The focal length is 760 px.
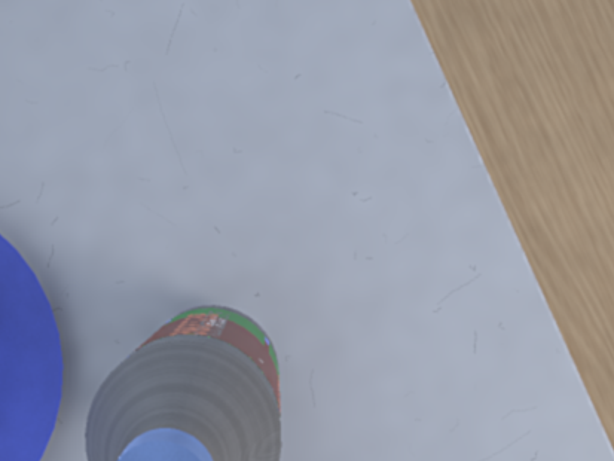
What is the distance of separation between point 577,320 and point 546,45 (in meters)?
0.364

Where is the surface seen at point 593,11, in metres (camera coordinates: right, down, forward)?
(0.374, -0.287, 1.033)

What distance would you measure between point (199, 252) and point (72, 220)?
0.224 ft

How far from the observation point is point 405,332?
392 millimetres

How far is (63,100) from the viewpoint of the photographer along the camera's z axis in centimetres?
38.3

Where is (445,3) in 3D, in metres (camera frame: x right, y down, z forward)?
(0.181, -0.300, 1.024)

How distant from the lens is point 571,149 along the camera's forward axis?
1032 millimetres

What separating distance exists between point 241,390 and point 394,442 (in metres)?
0.161

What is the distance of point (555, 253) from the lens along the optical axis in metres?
1.032

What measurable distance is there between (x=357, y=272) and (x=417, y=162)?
0.208ft

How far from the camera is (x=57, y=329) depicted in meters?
0.369

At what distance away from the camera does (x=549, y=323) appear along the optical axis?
395 mm

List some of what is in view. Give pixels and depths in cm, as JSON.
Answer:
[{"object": "bottle", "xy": [188, 421], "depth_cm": 23.2}]

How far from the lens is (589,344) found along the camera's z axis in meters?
1.034

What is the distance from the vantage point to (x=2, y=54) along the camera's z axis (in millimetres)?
382
